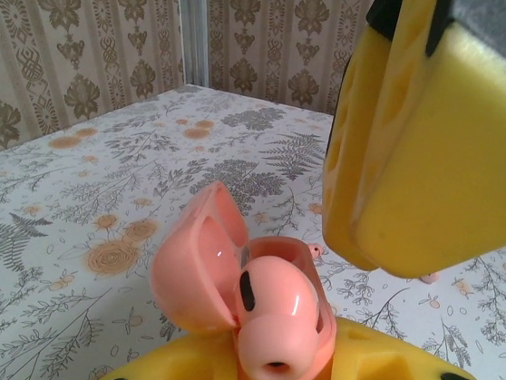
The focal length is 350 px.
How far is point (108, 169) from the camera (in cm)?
43.8
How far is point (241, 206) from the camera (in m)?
0.391
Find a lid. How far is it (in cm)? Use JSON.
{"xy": [198, 263], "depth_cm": 5.9}
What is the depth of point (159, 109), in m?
0.625
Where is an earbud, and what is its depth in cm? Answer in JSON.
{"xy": [277, 297], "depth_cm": 5.9}
